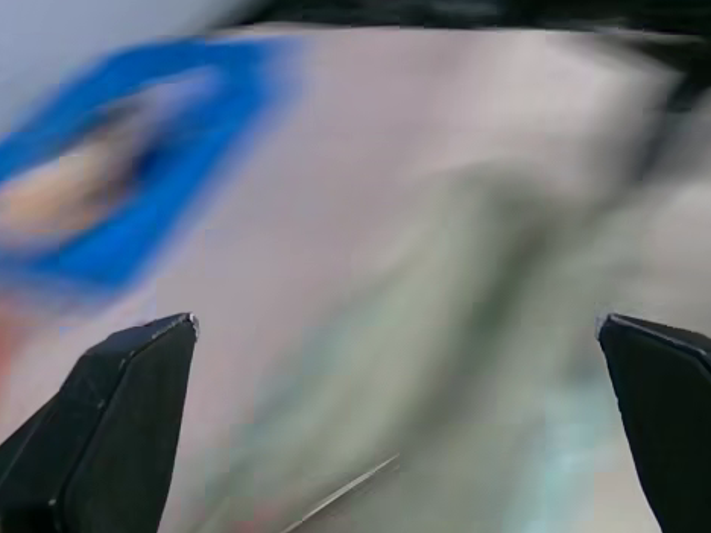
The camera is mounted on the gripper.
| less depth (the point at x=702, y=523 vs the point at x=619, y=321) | the point at x=702, y=523 |
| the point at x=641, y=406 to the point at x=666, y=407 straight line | 0.7 cm |
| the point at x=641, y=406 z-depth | 9.2 cm |
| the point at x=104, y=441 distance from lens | 6.6 cm |
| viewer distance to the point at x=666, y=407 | 8.5 cm |
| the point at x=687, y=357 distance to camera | 8.0 cm |
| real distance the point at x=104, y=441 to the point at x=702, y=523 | 7.5 cm |
